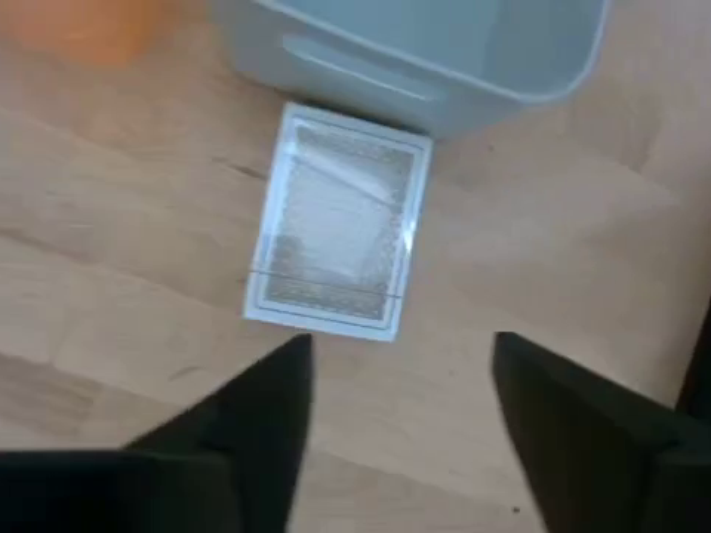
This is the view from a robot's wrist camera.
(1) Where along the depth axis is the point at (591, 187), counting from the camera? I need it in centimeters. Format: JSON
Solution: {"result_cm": 26.3}
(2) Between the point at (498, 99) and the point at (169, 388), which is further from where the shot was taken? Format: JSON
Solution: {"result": "point at (169, 388)"}
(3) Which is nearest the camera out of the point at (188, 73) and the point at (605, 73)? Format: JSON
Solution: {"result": "point at (188, 73)"}
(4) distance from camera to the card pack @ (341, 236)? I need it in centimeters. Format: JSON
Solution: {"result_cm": 23.0}
